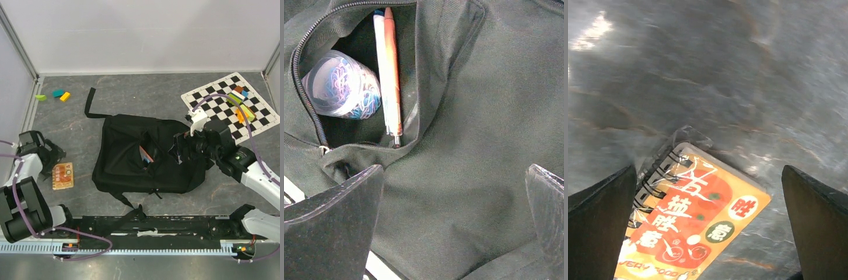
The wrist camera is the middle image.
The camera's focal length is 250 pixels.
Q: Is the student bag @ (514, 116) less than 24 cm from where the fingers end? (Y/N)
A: Y
